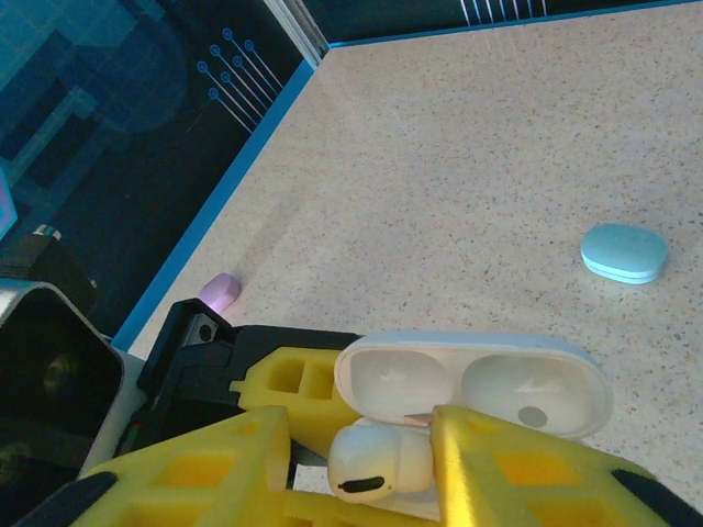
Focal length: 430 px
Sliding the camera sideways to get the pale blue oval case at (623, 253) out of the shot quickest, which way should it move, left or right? Left
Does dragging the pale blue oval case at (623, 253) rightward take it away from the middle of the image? Yes
